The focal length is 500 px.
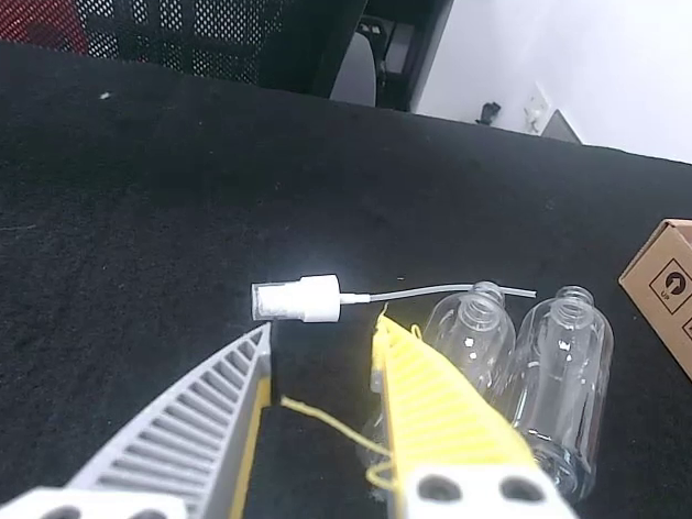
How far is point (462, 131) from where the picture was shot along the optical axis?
44.0 cm

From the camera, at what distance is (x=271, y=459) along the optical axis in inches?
8.01

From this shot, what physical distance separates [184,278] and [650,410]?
25.2 cm

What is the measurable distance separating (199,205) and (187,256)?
0.143 feet

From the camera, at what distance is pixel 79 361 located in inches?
8.36

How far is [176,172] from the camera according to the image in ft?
1.028

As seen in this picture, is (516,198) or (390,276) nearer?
(390,276)

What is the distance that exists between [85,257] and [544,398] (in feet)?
0.733

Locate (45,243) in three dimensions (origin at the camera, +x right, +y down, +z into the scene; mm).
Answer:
(-153, -8, 252)

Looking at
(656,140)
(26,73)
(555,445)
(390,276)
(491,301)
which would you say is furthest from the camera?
(656,140)

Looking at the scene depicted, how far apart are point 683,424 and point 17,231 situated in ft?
1.178

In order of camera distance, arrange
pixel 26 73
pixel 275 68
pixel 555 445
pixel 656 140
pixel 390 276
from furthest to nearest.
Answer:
pixel 656 140, pixel 275 68, pixel 26 73, pixel 390 276, pixel 555 445

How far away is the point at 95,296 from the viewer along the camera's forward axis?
0.776ft

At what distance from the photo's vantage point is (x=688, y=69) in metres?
1.125

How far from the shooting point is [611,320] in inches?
12.20

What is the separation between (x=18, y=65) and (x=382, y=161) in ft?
0.916

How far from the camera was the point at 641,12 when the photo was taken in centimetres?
131.0

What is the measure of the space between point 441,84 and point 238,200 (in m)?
2.027

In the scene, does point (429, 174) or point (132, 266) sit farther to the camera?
point (429, 174)

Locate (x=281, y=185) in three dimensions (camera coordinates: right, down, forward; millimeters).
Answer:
(-43, -49, 328)

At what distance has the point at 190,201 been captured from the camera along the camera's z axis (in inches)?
11.70

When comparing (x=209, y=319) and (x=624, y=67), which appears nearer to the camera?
(x=209, y=319)

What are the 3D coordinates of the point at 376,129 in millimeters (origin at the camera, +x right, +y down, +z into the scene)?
(25, -106, 408)
